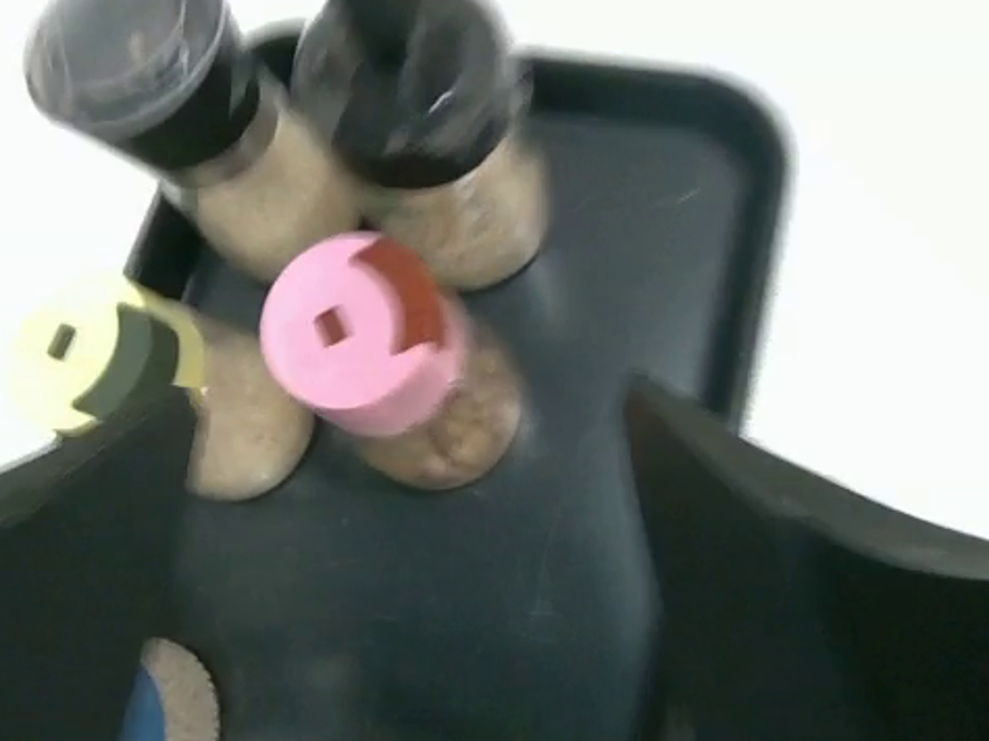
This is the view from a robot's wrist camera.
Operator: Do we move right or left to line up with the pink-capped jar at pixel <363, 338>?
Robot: left
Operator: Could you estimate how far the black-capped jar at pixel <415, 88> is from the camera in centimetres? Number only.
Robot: 22.3
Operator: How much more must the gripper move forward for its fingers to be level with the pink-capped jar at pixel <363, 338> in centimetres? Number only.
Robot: 4.3
